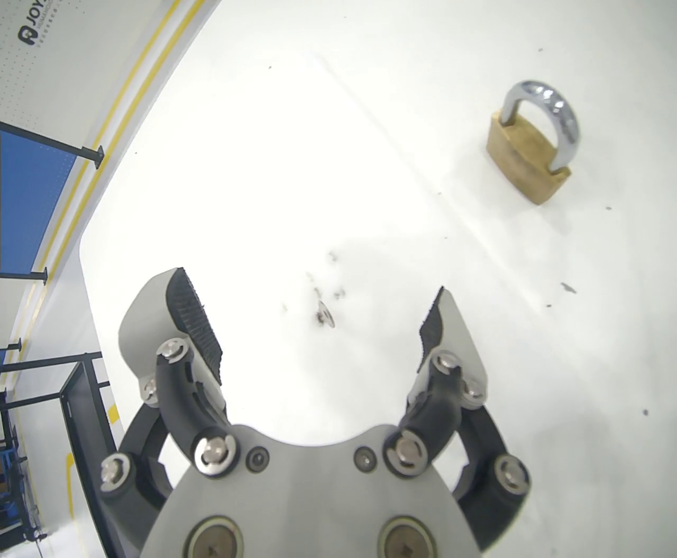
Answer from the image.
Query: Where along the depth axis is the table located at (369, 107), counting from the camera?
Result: approximately 17.9 centimetres
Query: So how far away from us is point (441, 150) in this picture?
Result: approximately 15.4 centimetres
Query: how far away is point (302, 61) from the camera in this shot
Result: approximately 21.0 centimetres
